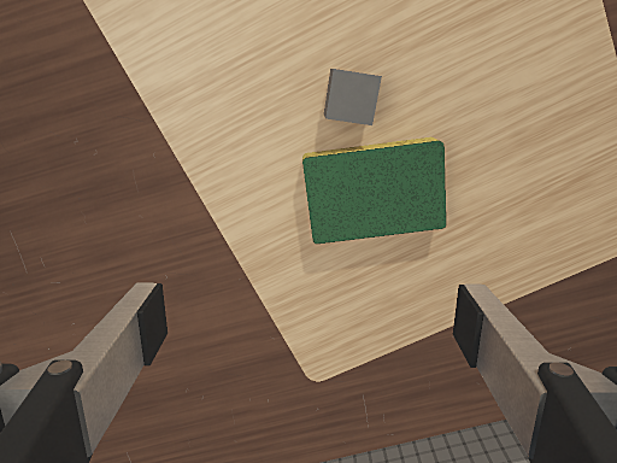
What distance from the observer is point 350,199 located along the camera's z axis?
1.030 feet

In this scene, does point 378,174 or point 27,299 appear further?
point 27,299

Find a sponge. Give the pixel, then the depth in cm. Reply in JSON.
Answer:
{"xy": [376, 189], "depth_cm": 31.2}

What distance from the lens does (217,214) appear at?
342 mm

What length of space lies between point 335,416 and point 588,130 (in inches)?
11.97

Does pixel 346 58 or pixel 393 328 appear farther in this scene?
pixel 393 328

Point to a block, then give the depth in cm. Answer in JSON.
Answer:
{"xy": [352, 97], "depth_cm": 28.7}

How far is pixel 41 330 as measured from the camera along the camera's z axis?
14.67 inches

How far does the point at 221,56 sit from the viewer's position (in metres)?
0.306

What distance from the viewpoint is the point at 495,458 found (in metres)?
0.606

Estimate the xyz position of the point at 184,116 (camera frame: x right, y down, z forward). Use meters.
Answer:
(-0.086, -0.080, 0.319)

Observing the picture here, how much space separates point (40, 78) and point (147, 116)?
7.4cm

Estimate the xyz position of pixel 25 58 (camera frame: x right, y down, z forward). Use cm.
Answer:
(-18.8, -11.5, 30.5)

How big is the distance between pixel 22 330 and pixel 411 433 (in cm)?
34.3

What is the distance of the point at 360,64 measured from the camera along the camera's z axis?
0.309 metres

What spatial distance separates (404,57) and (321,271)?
166 mm

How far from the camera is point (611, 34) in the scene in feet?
1.004

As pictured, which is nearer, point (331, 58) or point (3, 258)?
point (331, 58)

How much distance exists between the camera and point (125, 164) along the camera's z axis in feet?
1.081
